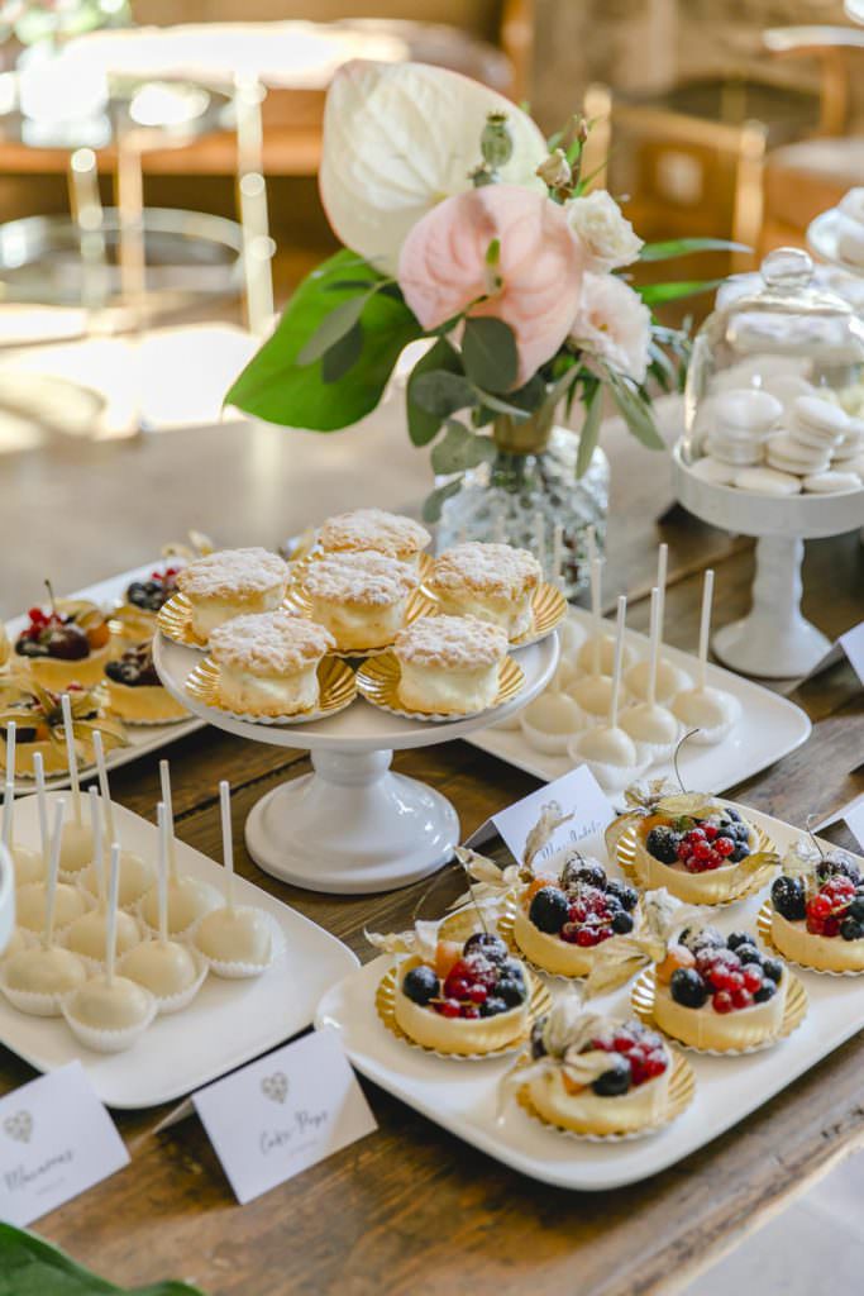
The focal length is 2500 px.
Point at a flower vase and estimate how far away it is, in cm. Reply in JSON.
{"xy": [533, 499], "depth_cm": 182.1}
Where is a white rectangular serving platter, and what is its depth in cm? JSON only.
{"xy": [696, 763], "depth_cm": 162.6}
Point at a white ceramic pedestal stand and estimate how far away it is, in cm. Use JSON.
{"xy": [356, 786], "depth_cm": 152.0}
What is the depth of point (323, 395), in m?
1.820
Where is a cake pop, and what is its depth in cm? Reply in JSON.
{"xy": [165, 953], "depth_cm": 136.7}
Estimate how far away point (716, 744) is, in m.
1.648
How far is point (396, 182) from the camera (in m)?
1.737
